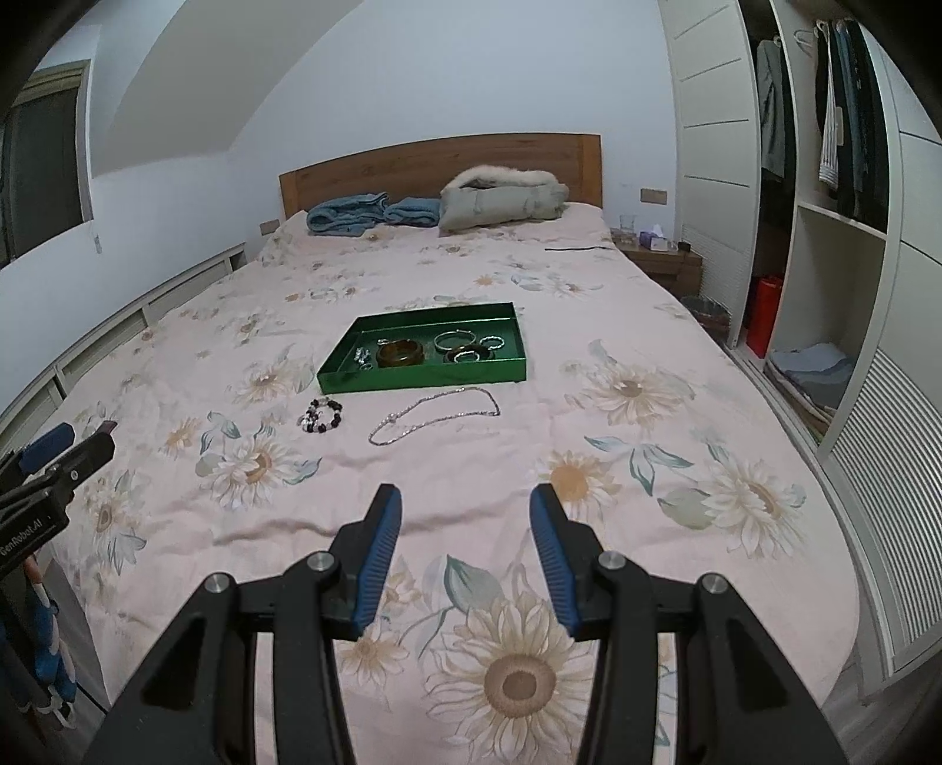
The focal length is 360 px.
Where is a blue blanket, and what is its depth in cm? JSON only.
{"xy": [345, 216], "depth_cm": 152.0}
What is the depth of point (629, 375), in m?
0.461
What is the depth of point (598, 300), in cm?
71.1
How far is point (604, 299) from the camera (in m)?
0.707
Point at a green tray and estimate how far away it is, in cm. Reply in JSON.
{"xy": [341, 375], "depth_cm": 48.6}
